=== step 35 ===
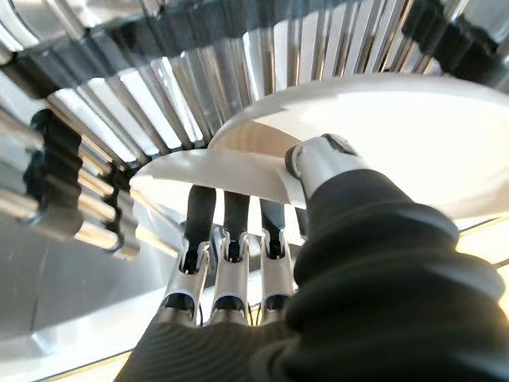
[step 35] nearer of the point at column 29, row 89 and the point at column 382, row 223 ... the point at column 382, row 223
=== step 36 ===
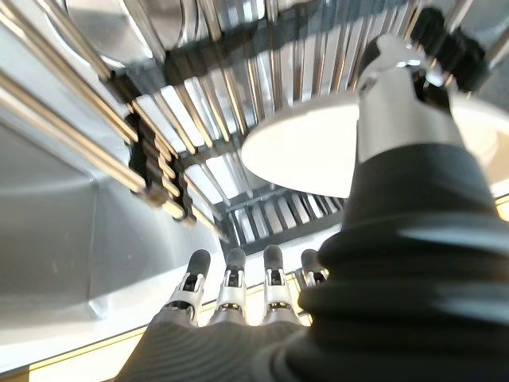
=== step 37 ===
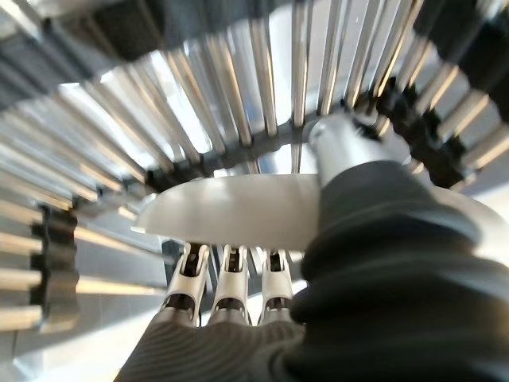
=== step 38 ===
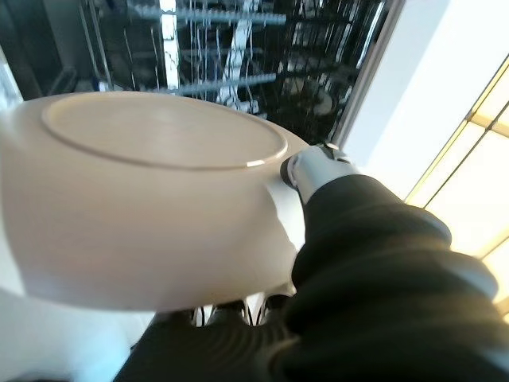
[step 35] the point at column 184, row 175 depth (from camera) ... 0.115 metres
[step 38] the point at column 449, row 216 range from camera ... 0.810 metres
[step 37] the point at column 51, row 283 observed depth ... 0.109 metres
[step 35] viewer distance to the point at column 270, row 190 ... 0.110 metres
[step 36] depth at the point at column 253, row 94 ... 0.179 metres
